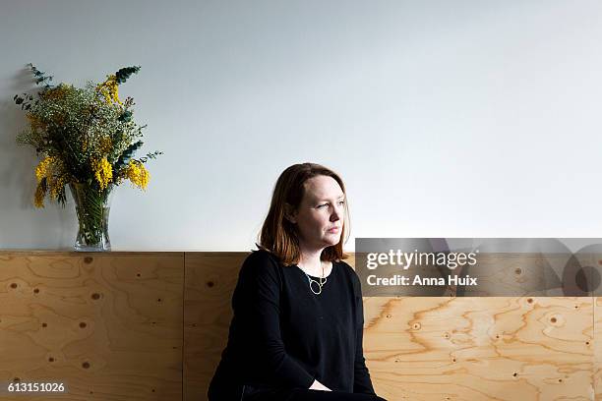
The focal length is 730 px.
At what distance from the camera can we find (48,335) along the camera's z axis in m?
2.38

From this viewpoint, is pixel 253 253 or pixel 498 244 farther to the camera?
pixel 498 244

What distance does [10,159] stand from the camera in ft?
8.75

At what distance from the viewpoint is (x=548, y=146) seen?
8.82 ft

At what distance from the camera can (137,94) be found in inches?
105

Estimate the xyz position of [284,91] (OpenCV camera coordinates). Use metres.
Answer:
(-0.06, -0.40, 2.69)

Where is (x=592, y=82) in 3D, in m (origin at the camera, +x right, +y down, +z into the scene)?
(1.07, -0.44, 2.70)

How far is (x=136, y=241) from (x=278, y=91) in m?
0.75

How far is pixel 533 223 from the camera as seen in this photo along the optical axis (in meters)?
2.67

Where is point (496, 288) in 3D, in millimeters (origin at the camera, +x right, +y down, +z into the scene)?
(641, 289, 2406)

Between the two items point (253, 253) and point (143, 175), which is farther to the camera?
point (143, 175)

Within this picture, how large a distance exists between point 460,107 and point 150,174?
1.16 meters

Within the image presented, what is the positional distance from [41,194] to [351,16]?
4.19 feet

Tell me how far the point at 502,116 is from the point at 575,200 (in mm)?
407

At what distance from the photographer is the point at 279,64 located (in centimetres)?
270

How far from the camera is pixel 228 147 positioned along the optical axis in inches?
106

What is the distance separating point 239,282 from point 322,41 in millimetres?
1059

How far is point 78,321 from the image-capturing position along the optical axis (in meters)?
2.38

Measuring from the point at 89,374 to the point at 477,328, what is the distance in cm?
127

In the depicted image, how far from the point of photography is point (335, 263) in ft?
7.32
